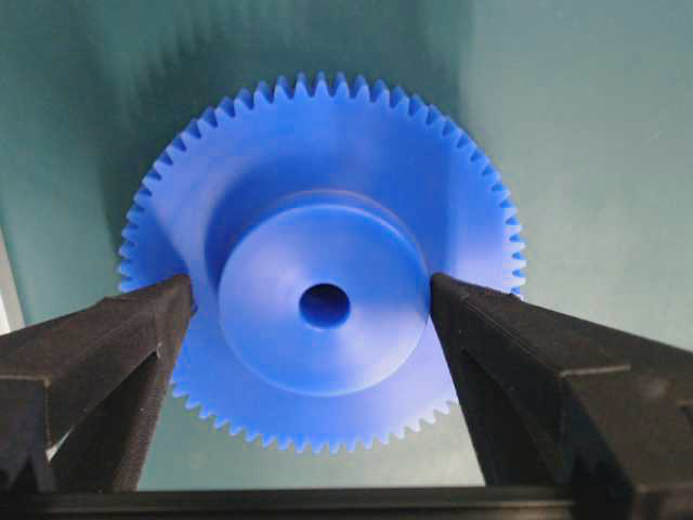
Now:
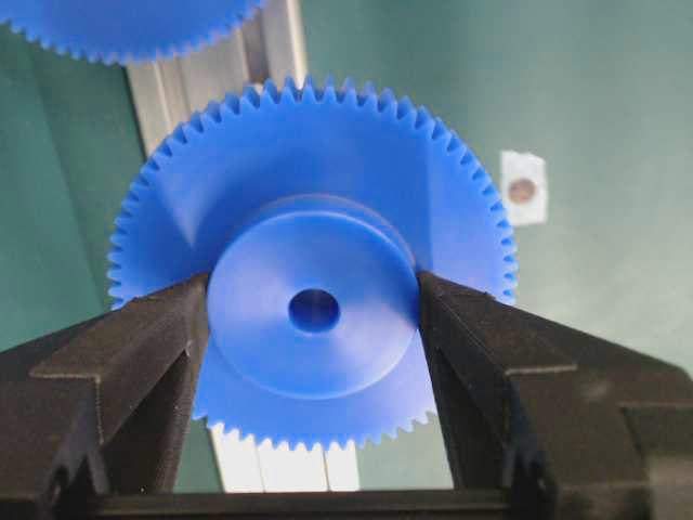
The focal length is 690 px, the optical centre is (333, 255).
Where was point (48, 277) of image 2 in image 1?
out of view
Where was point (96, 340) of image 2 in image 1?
on the gripper
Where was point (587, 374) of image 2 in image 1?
on the gripper
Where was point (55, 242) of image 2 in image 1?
out of view
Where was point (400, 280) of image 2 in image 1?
moved
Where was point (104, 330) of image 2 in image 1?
on the gripper
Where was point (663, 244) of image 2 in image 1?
hidden
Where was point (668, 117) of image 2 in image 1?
[540, 161]
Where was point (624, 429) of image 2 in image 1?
on the gripper
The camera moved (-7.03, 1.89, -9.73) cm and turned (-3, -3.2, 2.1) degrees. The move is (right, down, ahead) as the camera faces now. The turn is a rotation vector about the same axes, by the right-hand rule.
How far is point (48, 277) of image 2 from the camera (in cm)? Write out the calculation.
In image 1: out of view, so can't triangulate
Depth ≈ 30.5 cm
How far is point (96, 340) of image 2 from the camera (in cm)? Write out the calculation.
In image 1: it moves with the camera, so can't triangulate
Depth ≈ 11.1 cm
